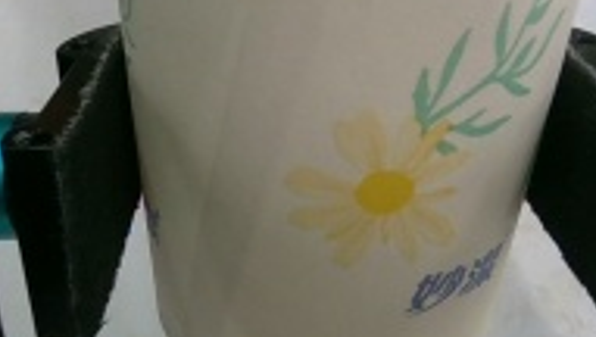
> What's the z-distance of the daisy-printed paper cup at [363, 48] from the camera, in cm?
Approximately 6.2 cm.
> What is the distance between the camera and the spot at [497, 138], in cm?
Approximately 7.2 cm.
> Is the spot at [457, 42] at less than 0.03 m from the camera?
No.
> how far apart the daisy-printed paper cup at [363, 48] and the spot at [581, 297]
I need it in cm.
Approximately 16.0 cm.
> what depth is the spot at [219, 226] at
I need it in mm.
Approximately 74 mm.
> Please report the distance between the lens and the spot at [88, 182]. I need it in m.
Approximately 0.079 m.
